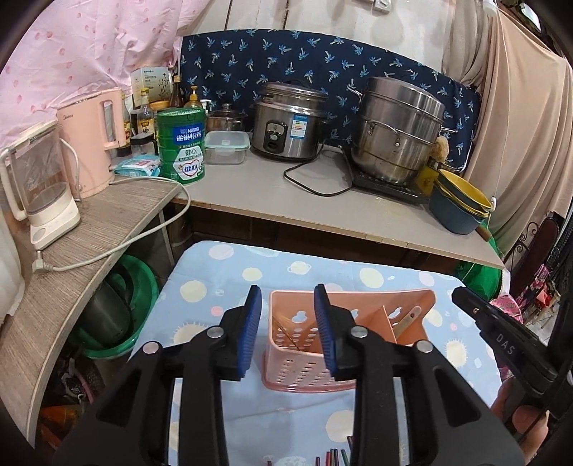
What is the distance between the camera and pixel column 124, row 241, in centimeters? 29.9 centimeters
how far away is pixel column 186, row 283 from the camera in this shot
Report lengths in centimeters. 34.7 centimeters
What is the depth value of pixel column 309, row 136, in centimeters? 67.8 centimeters
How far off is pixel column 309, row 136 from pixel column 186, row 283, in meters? 0.581 meters
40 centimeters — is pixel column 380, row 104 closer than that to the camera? no
